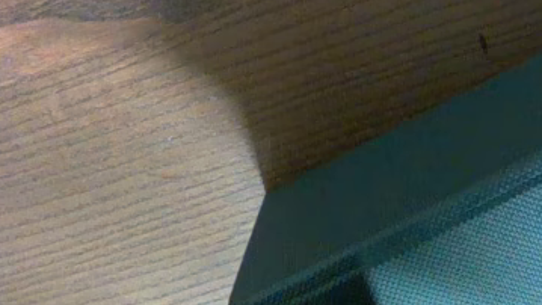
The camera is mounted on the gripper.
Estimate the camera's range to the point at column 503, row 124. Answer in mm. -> The point at column 503, row 124 lies at roughly 103 mm from the camera.
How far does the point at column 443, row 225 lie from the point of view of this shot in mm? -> The image puts the point at column 443, row 225 at a depth of 84 mm.
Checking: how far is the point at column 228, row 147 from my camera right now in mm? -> The point at column 228, row 147 is at a depth of 169 mm.
